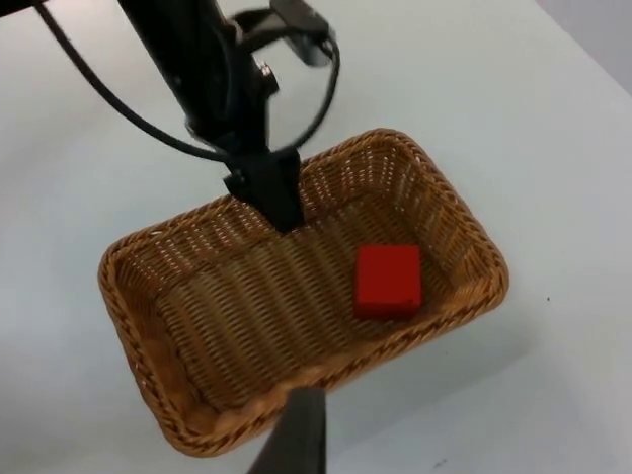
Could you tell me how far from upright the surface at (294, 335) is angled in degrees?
~89 degrees.
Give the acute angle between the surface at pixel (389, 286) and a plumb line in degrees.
~88 degrees.
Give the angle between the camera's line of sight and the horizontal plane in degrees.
~60 degrees.
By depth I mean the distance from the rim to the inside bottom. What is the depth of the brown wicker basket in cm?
~5.3 centimeters.
